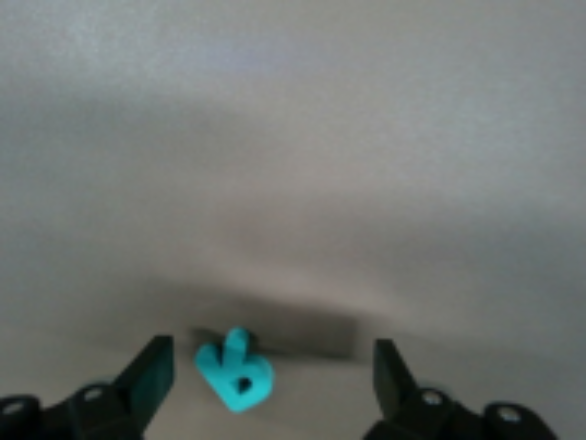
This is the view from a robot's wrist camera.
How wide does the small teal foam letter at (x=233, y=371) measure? The estimated width of the small teal foam letter at (x=233, y=371) is 2.4 centimeters.
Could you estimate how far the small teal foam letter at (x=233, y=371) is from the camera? The camera sees the small teal foam letter at (x=233, y=371) at a depth of 15.2 centimeters.
